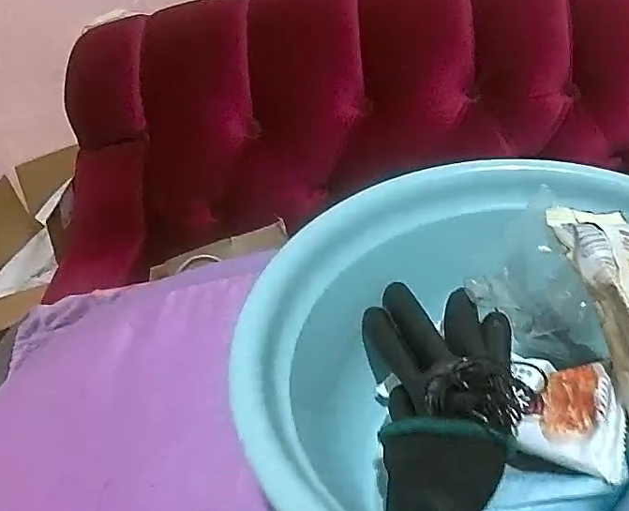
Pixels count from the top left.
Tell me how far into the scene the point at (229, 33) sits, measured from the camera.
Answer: 36.7in
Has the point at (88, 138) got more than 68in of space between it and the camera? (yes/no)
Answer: No
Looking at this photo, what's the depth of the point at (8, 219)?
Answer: 44.8in
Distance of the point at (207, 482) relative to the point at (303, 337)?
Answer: 3.9in
